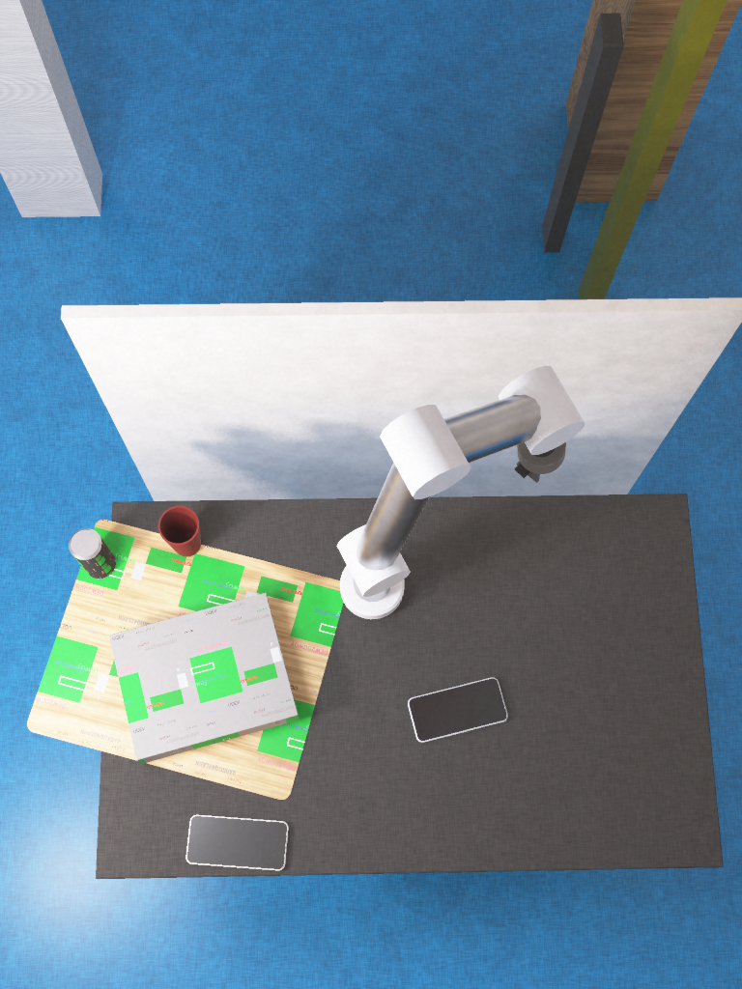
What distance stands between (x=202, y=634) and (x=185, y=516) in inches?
7.82

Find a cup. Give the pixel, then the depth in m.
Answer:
(181, 530), 2.186 m

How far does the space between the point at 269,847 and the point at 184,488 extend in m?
0.884

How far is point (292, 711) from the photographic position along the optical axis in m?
2.053

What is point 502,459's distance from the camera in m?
2.531

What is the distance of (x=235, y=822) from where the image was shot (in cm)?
204.9

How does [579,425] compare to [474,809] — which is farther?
[474,809]

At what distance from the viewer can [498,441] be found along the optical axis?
163.4 centimetres

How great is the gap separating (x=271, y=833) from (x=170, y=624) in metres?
0.372

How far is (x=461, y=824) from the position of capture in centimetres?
206.0

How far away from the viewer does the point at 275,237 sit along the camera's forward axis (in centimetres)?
311.3

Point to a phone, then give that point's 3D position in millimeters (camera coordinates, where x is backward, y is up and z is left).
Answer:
(457, 710), at (-2107, -355, -142)

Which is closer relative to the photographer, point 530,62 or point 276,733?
point 276,733

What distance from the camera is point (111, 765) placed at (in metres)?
2.082

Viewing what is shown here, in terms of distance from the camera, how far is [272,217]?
3.129 metres

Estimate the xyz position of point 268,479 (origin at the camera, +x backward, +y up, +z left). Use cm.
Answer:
(-262.6, 3.1, 21.1)

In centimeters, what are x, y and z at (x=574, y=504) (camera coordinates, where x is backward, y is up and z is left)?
(-222.4, -1.8, -35.3)

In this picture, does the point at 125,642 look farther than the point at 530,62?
No

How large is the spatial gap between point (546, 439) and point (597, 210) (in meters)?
1.629
